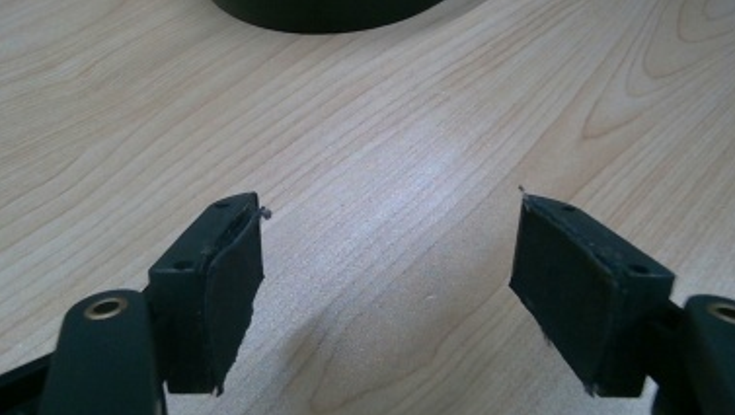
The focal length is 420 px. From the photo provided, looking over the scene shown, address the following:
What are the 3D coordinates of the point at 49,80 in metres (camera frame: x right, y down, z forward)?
(-0.143, -0.057, 0.181)

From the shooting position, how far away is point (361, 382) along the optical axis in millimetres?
112

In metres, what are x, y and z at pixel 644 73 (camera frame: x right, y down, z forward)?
(0.110, -0.054, 0.171)

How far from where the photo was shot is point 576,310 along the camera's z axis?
0.079 metres

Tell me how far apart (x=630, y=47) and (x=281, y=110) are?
0.487 ft

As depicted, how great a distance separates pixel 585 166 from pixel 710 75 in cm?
7.4

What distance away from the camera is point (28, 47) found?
19.5 cm

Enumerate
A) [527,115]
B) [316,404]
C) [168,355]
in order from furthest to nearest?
[527,115], [316,404], [168,355]

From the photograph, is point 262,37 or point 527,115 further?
point 262,37

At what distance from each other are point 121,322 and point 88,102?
15.1 cm

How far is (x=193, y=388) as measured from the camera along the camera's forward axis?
0.234ft

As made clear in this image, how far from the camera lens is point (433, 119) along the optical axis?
16.1 cm

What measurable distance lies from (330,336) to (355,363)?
1.0cm

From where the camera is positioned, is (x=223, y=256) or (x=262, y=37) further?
(x=262, y=37)

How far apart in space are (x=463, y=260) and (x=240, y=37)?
0.144 m

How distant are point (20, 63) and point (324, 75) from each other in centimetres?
14.5

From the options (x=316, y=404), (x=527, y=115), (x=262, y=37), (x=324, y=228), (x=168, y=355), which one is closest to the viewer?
(x=168, y=355)

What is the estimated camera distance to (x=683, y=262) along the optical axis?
12.8 cm

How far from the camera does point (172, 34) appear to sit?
0.197 meters

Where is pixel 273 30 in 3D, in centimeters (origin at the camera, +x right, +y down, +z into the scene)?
(-4.4, -8.3, 19.4)

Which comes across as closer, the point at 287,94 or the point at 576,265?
the point at 576,265

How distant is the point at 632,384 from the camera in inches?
2.88

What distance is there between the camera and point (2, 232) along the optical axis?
13.9 centimetres
